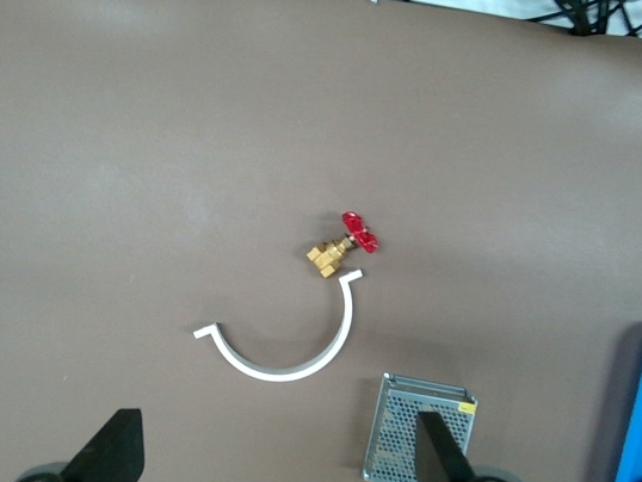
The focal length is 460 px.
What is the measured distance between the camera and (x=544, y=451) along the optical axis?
0.547m

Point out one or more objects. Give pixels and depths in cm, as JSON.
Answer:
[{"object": "red-handled valve", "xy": [343, 245], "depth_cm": 50.4}]

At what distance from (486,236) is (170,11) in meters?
0.435

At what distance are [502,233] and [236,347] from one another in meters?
0.334

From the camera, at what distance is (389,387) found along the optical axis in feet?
1.675

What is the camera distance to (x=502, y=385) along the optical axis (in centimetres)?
54.2

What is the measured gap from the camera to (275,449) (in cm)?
53.5

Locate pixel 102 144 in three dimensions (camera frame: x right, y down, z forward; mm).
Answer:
(-246, -108, 516)

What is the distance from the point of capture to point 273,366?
53.2 cm

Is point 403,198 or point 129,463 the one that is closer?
point 129,463

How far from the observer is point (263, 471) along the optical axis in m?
0.535

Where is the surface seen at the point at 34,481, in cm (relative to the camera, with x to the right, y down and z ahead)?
(-6.6, 5.5, 10.1)

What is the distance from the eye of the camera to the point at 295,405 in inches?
21.03

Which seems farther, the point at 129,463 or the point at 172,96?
the point at 172,96

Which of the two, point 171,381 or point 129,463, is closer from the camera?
point 129,463

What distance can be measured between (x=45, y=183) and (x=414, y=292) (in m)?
0.438

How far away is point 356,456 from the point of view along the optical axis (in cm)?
53.9

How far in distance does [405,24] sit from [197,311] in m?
0.398
